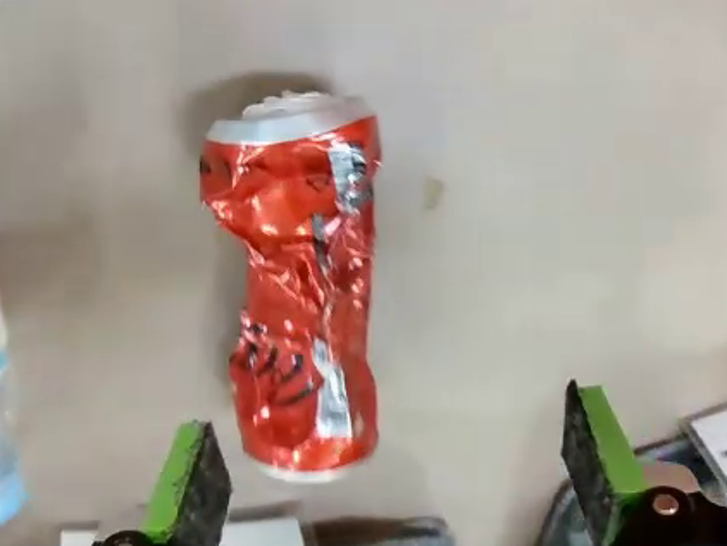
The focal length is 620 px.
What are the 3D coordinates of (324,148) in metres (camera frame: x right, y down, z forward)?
(-0.011, -0.035, 0.176)

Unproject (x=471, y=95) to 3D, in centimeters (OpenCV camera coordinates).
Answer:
(4.2, -6.9, 23.5)

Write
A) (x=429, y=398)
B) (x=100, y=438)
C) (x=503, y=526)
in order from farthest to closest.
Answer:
1. (x=503, y=526)
2. (x=429, y=398)
3. (x=100, y=438)

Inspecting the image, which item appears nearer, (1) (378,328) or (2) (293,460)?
(2) (293,460)

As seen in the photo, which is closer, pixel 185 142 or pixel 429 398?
pixel 185 142

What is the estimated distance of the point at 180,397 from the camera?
0.798ft

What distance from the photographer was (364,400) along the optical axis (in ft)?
0.714

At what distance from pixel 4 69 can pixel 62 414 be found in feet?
0.447

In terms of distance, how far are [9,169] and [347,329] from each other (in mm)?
131

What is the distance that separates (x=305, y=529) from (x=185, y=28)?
22.4cm

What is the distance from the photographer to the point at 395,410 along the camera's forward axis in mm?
279

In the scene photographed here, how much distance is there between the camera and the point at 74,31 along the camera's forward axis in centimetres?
18.3

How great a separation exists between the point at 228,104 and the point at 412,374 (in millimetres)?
141

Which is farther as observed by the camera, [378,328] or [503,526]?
[503,526]

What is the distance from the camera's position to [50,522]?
0.247 m

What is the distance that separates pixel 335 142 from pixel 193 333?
0.336 feet

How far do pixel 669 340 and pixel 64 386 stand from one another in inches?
12.10

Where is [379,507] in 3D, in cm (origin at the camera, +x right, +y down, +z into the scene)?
(0.8, 11.8, 29.9)

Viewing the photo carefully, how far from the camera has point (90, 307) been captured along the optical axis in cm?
21.9

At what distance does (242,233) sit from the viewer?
19.1 centimetres

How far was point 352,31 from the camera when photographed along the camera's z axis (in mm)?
213

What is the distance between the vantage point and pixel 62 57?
0.607 ft

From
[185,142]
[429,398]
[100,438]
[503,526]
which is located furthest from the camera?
[503,526]
